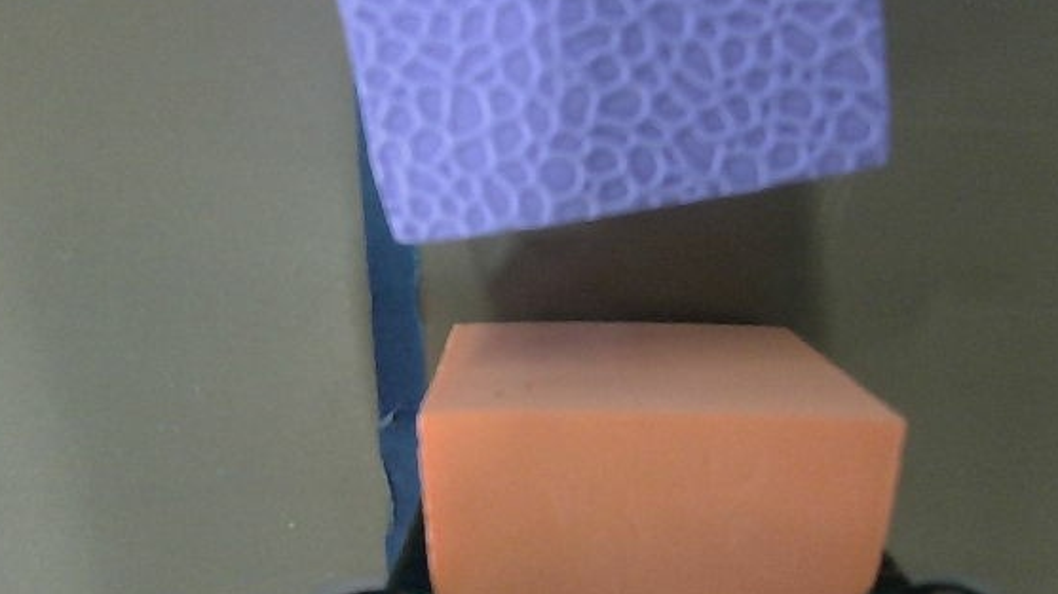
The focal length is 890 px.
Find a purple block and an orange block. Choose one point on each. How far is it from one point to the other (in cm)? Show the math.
Purple block: at (591, 37), depth ~ 9.7 cm
Orange block: at (658, 500), depth ~ 11.5 cm
Offset in the image plane ~ 5.5 cm
Depth offset = 11.5 - 9.7 = 1.8 cm
Straight-line distance = sqrt(offset in the image plane**2 + depth offset**2) = sqrt(5.5**2 + 1.8**2) = 5.8 cm
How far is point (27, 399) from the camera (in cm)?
17.6
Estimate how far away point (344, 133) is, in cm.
16.2
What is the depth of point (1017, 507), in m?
0.179
